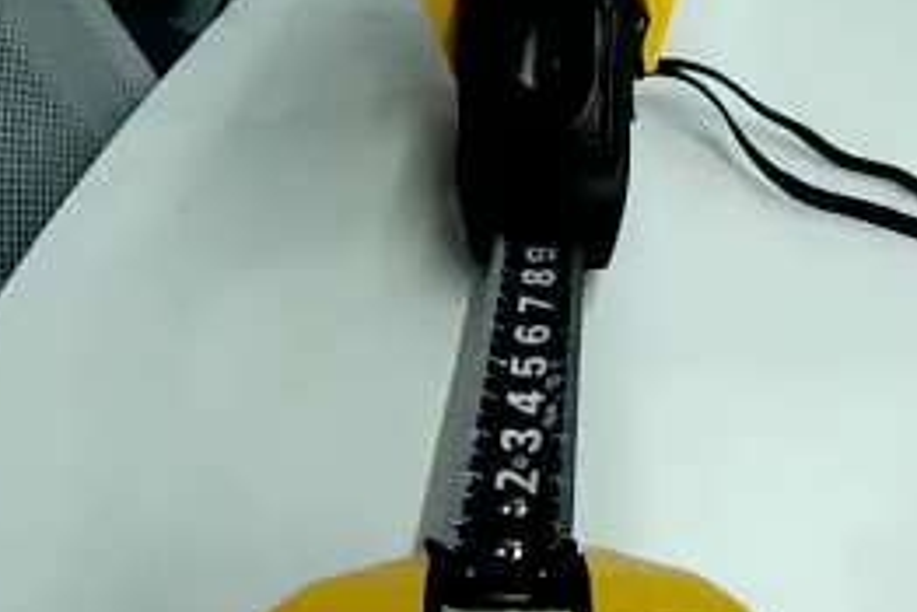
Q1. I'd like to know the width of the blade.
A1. 25 millimetres

